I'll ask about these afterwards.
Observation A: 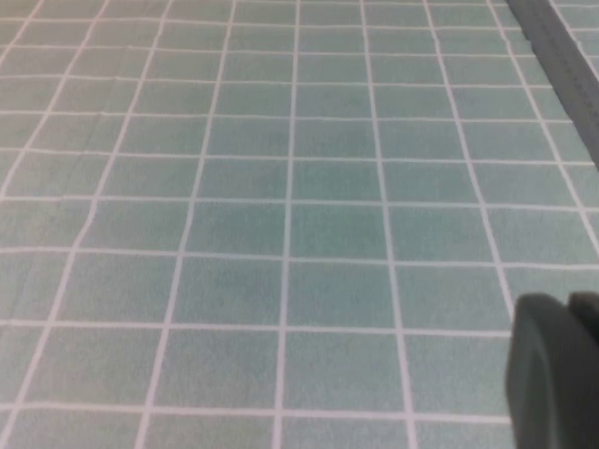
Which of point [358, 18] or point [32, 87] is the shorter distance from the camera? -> Point [32, 87].
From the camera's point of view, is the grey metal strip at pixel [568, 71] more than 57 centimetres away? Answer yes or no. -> No.
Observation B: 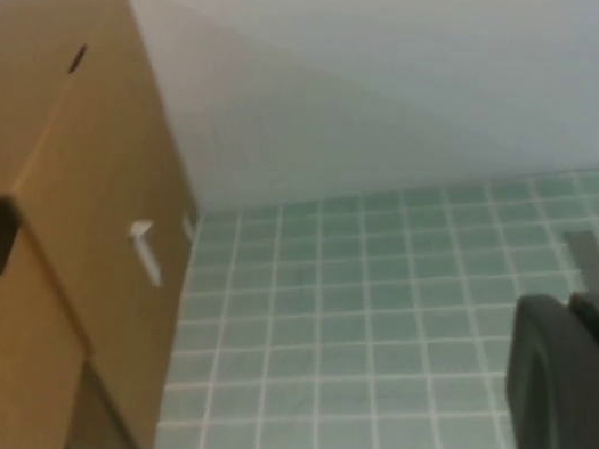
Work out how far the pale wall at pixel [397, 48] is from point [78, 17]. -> 30.2 centimetres.
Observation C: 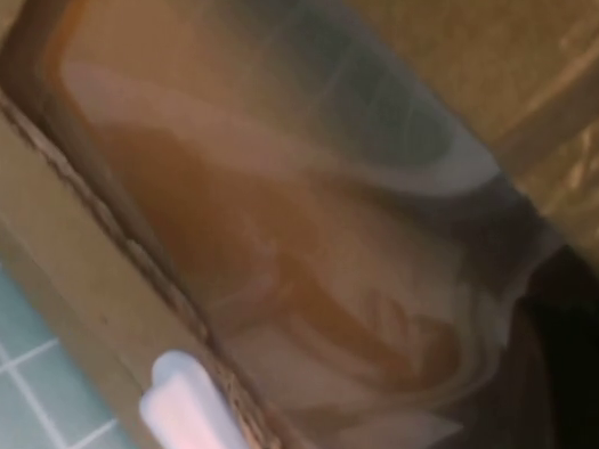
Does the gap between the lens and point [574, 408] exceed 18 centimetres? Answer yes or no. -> No.
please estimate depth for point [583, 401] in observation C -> 7.3 centimetres.
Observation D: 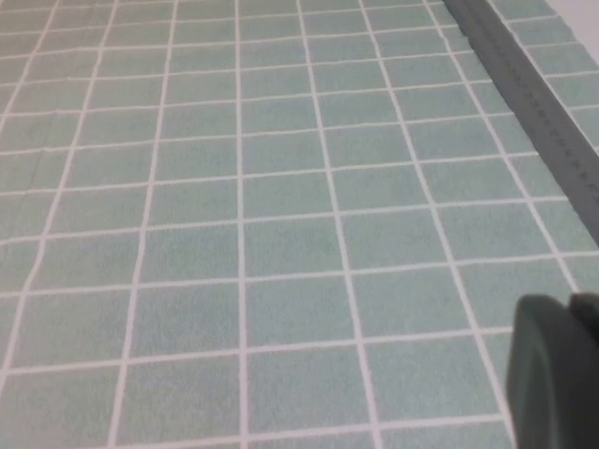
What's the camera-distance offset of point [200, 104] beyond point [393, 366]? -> 15.1 centimetres.
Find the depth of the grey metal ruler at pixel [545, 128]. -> 39.2 centimetres.
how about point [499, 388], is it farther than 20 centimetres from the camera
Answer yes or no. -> Yes.
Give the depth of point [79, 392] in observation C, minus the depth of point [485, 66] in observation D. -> -10.5 centimetres.
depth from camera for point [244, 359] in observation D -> 27.9 centimetres.
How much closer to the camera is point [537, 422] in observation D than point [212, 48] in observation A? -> 36.0 centimetres.
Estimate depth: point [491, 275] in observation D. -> 31.0 centimetres.
